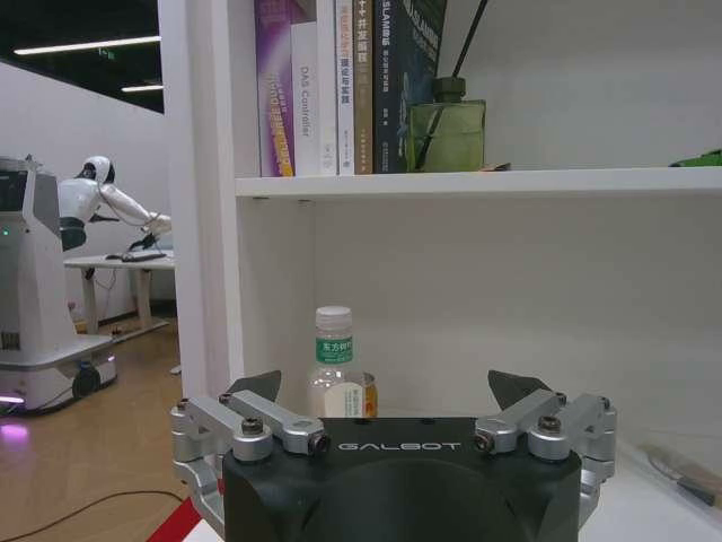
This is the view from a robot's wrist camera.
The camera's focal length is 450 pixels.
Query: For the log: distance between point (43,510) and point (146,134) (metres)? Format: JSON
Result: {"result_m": 4.04}
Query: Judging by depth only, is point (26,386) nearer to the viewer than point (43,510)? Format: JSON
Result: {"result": false}
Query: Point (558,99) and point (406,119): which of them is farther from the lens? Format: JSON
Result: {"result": "point (558,99)"}
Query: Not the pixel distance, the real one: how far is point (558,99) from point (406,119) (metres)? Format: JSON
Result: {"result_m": 0.24}
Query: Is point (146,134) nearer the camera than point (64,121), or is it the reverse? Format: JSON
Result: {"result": "point (64,121)"}
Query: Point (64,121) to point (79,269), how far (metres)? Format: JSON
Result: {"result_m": 1.33}
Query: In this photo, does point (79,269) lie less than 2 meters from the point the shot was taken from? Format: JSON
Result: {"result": false}
